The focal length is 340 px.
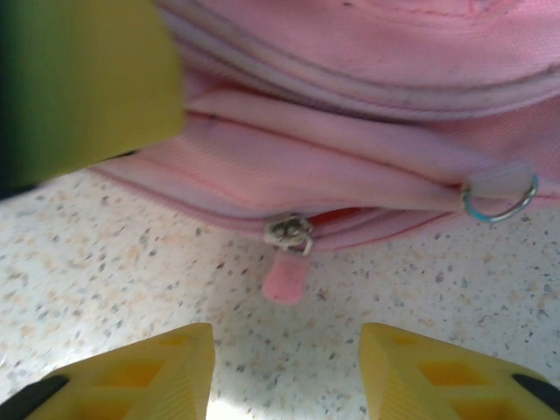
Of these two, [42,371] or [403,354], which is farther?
[42,371]

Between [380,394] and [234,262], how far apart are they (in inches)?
2.74

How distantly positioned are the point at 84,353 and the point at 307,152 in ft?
0.364

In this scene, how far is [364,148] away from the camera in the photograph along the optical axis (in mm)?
78

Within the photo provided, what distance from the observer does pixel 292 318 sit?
5.01 inches

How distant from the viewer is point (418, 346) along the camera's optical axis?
0.074 meters

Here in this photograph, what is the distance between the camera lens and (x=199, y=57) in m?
0.069

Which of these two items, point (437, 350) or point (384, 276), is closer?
point (437, 350)

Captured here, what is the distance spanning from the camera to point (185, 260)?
0.421ft

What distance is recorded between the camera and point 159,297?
127mm

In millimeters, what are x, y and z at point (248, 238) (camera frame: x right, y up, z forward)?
(-12, -9, 130)

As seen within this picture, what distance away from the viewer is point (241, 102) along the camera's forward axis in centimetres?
7.5

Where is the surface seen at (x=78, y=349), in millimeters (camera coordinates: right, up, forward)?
(-74, -50, 124)

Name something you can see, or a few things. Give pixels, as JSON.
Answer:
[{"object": "metal ring", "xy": [500, 198]}]

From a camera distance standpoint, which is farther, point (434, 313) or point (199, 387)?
point (434, 313)

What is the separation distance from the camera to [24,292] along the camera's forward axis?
125 millimetres

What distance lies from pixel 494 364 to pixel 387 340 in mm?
21

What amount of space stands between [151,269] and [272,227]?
0.188ft
